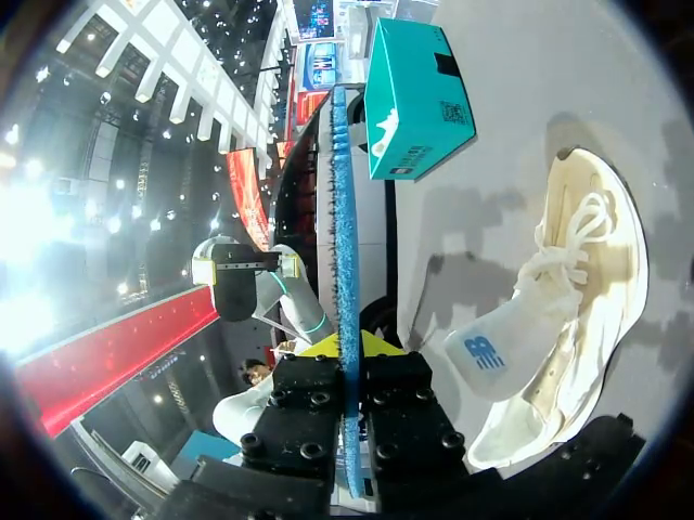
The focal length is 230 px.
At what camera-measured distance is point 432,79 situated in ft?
0.980

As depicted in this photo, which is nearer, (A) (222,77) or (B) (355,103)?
(B) (355,103)

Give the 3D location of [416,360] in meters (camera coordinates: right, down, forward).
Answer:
(0.025, 0.044, 0.080)

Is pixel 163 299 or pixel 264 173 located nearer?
pixel 163 299

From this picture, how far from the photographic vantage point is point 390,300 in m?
2.613

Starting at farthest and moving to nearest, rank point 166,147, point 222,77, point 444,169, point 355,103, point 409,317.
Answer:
point 222,77 > point 166,147 > point 355,103 > point 409,317 > point 444,169

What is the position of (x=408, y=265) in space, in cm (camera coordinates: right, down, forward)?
(20.0, 6.0, 80.4)

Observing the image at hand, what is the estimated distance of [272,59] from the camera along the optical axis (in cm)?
600.9

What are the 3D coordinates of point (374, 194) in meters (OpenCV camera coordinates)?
(0.255, -0.624, 2.569)

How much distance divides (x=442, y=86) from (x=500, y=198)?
0.217m

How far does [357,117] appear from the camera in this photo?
99.87 inches

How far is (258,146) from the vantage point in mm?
6585

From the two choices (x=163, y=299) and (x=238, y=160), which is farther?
(x=238, y=160)

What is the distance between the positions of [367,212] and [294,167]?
100.8 centimetres

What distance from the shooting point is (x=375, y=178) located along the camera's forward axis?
2.076 feet

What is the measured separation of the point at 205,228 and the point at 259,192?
194.8cm

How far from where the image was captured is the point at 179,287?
4.711m

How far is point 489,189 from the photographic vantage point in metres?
0.302

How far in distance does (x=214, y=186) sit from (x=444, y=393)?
285.70 inches

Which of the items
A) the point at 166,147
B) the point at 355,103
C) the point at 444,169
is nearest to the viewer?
the point at 444,169

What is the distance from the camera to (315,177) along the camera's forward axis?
8.568ft

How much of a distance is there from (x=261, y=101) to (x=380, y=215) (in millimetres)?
6976

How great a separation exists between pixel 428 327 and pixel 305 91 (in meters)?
7.844
